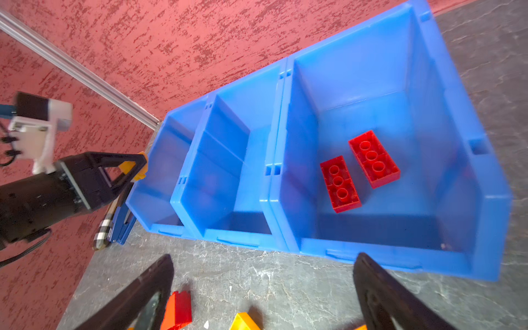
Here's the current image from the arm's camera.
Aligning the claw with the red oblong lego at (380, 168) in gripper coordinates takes 14.9 cm to the right and 2.4 cm down.
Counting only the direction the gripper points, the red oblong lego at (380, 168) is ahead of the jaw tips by 13.5 cm.
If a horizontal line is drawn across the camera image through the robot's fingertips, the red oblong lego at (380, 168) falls above it.
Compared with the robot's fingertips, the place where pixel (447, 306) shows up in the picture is lower.
